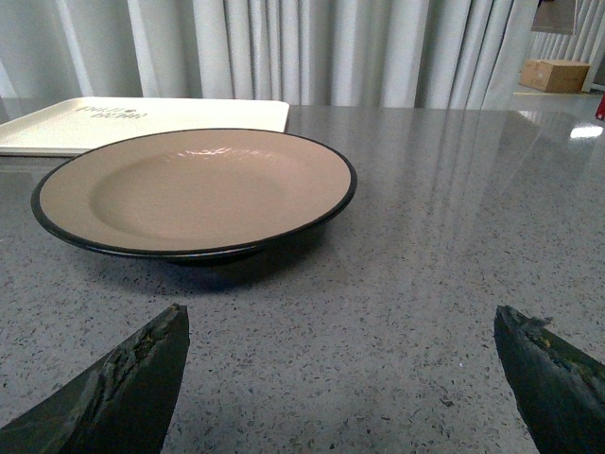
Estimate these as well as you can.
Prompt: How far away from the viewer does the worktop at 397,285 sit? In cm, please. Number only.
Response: 24.6

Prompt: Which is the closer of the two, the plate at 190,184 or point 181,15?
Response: plate at 190,184

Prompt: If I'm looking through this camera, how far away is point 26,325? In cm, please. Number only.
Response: 21.0

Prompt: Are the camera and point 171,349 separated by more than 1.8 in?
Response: Yes.

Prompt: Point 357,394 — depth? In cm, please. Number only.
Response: 17.4

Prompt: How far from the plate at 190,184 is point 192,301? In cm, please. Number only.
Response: 13.1

